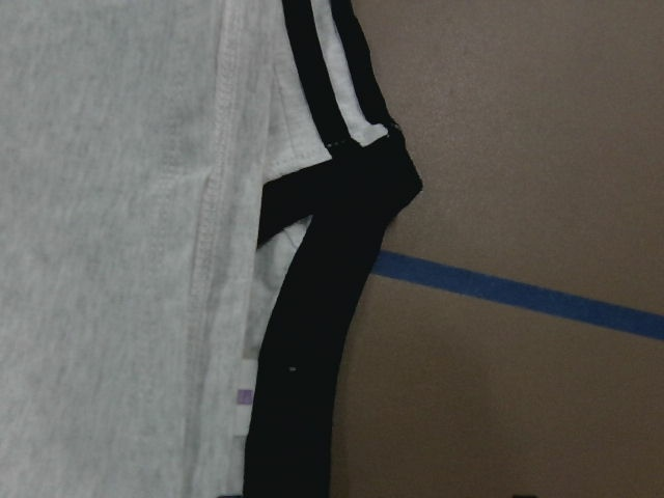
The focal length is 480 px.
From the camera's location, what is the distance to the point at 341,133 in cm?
18.6

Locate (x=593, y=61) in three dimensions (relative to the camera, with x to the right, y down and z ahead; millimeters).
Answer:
(115, -82, 212)

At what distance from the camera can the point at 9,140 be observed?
0.562 ft

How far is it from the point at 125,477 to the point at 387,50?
0.19 meters

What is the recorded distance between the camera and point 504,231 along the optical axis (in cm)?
19.0

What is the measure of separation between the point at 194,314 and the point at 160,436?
41 mm

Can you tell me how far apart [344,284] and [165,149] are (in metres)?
0.08

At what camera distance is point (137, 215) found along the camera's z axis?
17.1 centimetres

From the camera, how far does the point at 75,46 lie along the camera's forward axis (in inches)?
7.12

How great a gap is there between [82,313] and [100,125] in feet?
0.23

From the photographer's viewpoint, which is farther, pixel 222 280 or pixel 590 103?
pixel 590 103

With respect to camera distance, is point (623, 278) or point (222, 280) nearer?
point (222, 280)

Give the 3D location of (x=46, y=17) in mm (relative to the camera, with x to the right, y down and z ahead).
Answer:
(-109, -88, 182)

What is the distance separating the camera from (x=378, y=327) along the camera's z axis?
0.18m

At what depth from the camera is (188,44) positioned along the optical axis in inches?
7.33

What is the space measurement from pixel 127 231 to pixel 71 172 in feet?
0.10

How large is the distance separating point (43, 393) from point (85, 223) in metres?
0.06

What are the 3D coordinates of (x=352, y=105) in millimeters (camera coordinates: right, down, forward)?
(7, -56, 189)

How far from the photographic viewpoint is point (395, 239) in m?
0.18

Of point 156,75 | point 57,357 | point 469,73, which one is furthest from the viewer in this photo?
point 469,73

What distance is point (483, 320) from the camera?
0.18 metres

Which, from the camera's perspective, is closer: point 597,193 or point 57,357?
point 57,357

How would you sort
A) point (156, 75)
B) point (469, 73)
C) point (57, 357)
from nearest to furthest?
point (57, 357) < point (156, 75) < point (469, 73)
